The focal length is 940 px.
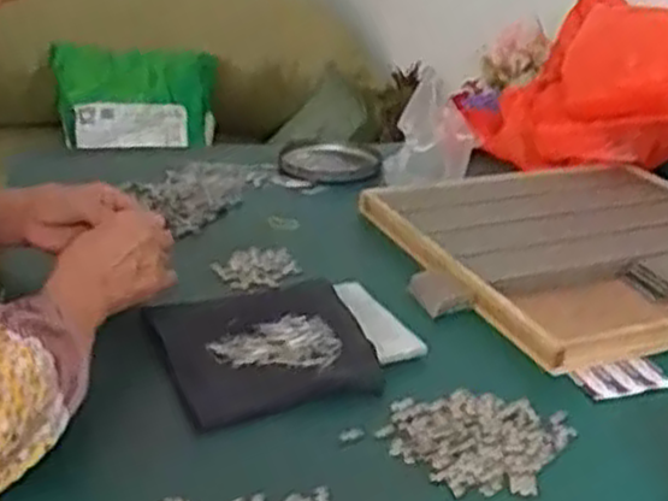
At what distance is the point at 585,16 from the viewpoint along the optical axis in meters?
1.33

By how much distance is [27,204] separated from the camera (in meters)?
0.91

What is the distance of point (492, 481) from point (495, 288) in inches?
10.83

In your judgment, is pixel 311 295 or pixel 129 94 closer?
pixel 311 295

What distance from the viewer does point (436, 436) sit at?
717 mm

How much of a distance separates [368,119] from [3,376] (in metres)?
1.81

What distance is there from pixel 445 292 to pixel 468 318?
0.115 ft

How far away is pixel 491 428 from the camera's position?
0.73m

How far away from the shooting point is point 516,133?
1357 mm

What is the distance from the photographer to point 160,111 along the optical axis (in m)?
2.21

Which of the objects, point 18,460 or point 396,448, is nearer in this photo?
point 18,460

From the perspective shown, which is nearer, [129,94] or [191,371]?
[191,371]

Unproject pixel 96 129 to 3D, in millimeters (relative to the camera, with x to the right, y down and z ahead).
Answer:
(-573, -293, 2264)

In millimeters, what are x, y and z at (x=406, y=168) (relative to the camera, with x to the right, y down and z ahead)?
(93, -107, 1208)

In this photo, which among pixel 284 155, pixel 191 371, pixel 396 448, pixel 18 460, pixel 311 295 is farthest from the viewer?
pixel 284 155

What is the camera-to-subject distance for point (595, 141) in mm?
1261

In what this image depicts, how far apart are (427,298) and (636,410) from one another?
0.773 ft

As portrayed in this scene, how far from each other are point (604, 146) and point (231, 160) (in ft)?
1.68

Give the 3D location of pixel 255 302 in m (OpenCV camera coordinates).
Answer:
(-0.074, 0.049, 0.887)

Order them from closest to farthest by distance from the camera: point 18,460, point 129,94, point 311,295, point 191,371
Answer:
1. point 18,460
2. point 191,371
3. point 311,295
4. point 129,94

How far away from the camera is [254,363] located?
2.644 feet

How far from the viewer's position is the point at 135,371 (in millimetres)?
805

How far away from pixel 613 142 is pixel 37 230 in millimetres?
751
